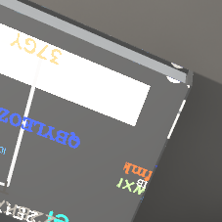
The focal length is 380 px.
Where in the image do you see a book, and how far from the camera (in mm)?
(7,153), 176 mm

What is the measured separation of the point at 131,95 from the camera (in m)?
0.155

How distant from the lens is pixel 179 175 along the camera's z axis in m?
0.192

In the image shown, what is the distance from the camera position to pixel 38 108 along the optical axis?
0.544ft

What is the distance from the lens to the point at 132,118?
0.159 metres
